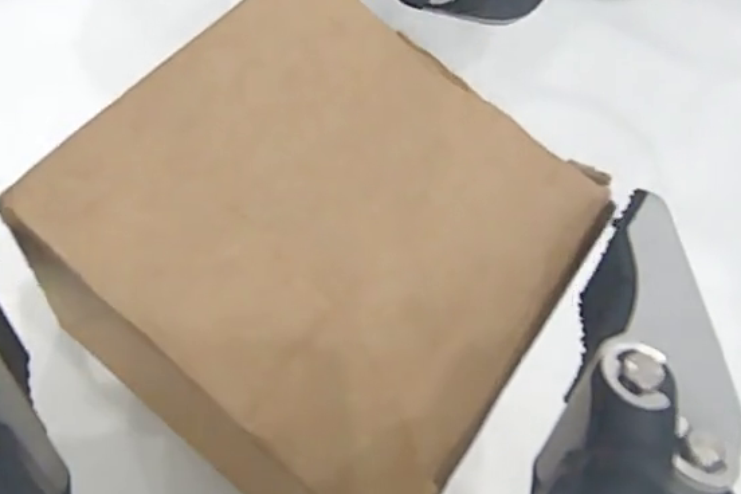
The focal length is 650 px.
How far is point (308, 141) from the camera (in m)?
0.112
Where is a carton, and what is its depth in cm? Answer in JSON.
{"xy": [297, 236], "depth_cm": 10.4}
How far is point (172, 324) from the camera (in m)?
0.093
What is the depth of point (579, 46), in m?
0.254
